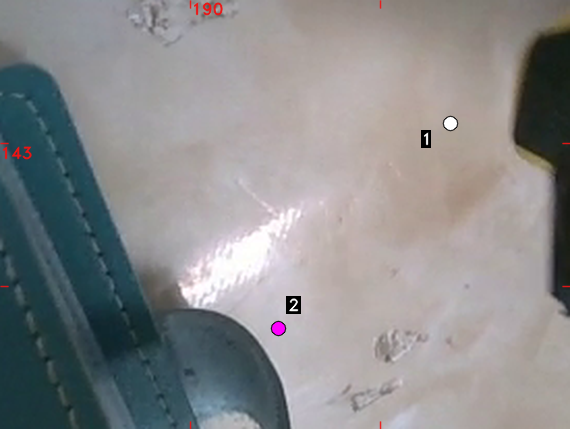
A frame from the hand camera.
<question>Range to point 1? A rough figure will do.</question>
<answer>It's about 15 centimeters away.</answer>
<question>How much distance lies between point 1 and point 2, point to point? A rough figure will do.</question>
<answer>Best guess: 5 centimeters.</answer>
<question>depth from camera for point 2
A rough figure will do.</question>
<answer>Maybe 14 centimeters.</answer>
